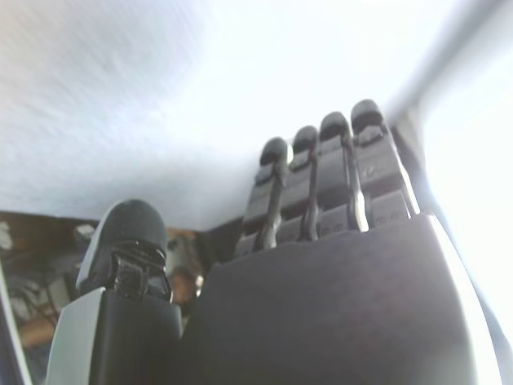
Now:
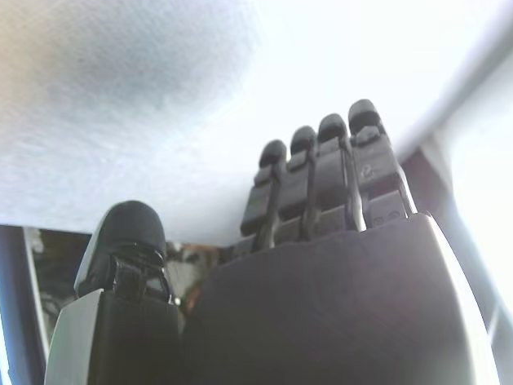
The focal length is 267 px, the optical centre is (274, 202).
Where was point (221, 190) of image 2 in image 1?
[191, 168]
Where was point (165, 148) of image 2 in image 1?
[122, 118]
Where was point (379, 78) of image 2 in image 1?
[349, 46]
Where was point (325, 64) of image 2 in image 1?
[290, 25]
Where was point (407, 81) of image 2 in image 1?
[378, 50]
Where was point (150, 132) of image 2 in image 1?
[102, 98]
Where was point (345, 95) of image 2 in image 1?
[315, 63]
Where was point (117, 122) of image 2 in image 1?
[63, 86]
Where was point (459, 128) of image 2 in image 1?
[432, 104]
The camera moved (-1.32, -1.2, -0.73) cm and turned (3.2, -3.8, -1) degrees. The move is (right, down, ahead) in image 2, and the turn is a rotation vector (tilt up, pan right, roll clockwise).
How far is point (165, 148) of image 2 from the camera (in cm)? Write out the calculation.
In image 1: (122, 118)
Lens distortion: small
With the camera's turn undone = (122, 118) rotated by (-3.2, 3.8, 1) degrees = (148, 134)
Shift in x = 148 - 165 = -17 px
Pixels from centre = 148 - 274 = -126 px
Depth = (focal length * move right - pixels from centre * move ahead) / shift = (267 * (-1.32) - (-126) * (-0.73)) / (-17) = (-352.44 - 91.98) / (-17) = -444.42 / (-17) = 26.1 cm
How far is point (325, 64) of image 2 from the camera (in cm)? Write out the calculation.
In image 1: (290, 25)
Lens distortion: small
With the camera's turn undone = (290, 25) rotated by (-3.2, 3.8, 1) degrees = (310, 45)
Shift in y = 45 - 64 = -19 px
Pixels from centre = 45 - 202 = -157 px
Depth = (focal length * move down - pixels from centre * move ahead) / shift = (267 * (-1.2) - (-157) * (-0.73)) / (-19) = (-320.4 - 114.61) / (-19) = -435.01 / (-19) = 22.9 cm
